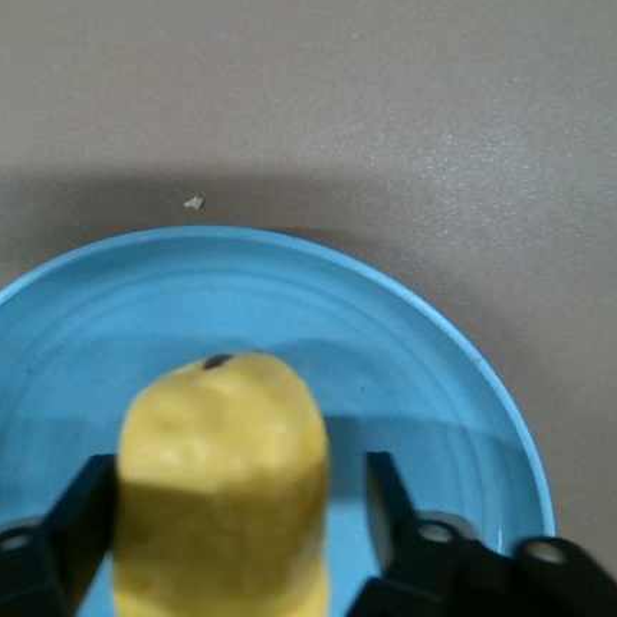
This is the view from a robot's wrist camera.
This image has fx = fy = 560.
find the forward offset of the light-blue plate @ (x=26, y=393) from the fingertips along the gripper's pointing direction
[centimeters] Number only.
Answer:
1.3
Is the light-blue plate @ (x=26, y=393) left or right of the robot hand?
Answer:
left
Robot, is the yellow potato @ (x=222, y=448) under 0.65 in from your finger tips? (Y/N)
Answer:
N
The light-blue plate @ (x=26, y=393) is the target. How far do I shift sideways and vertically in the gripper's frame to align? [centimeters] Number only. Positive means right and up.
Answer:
[-6.8, 2.1]
